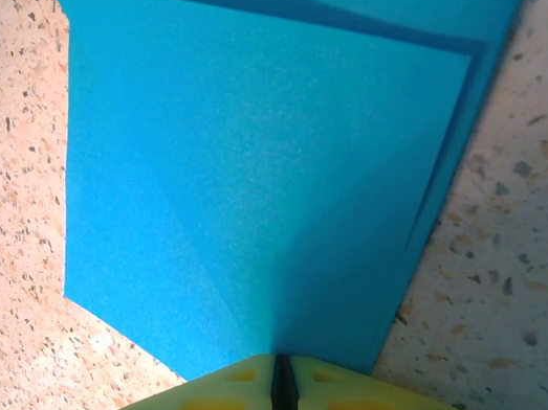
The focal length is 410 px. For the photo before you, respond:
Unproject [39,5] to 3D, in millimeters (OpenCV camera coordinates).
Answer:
(-60, -51, 106)

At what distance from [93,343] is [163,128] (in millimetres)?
81

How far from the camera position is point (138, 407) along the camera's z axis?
64mm

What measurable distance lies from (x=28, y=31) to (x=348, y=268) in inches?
4.09

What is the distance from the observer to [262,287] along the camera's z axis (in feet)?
0.291

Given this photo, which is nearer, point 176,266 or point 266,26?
point 266,26

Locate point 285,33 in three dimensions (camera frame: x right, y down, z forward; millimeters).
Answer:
(2, -30, 72)

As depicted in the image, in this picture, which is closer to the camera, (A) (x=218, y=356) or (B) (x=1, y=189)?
(A) (x=218, y=356)

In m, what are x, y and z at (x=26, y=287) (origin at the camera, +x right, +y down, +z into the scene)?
(-0.089, 0.030, 0.146)

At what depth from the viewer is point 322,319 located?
0.272 feet

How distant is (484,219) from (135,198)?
0.079 m

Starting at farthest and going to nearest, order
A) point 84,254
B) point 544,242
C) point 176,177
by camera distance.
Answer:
point 84,254, point 176,177, point 544,242

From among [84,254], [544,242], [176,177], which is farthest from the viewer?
[84,254]

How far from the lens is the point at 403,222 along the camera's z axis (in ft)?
0.227

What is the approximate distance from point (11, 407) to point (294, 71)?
0.202 metres

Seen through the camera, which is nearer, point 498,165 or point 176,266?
point 498,165

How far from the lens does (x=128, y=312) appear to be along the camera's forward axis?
0.385 feet

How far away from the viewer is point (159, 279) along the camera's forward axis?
0.350 feet

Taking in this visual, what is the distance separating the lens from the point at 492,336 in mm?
66

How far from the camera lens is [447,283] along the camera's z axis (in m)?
0.068

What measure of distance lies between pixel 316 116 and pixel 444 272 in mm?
35

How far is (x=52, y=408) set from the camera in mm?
160

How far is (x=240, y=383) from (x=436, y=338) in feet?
0.118
